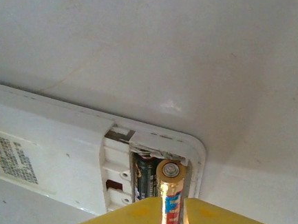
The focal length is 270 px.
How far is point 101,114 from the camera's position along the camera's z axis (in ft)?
0.36

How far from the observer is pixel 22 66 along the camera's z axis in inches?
4.67

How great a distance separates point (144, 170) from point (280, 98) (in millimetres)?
53

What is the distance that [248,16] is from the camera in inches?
2.76

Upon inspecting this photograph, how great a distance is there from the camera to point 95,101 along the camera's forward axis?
0.11 meters

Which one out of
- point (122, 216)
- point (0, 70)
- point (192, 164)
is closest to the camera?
point (122, 216)

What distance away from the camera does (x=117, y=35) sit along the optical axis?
0.09 m

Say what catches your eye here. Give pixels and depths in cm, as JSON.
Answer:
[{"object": "seated battery", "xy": [146, 180], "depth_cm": 10.4}]

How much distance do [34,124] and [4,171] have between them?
45 mm

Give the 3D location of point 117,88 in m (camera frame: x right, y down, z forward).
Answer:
(-0.011, -0.009, 0.103)

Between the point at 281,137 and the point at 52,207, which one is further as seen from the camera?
the point at 52,207

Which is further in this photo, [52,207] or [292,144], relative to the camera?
[52,207]

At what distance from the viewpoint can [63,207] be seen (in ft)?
0.57

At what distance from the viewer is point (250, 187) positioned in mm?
101

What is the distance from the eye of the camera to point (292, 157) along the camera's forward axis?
0.283ft

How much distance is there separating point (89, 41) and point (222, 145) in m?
0.06

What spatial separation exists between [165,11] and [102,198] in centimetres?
8.0

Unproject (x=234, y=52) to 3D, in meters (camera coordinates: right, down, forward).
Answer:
(0.025, -0.017, 0.077)
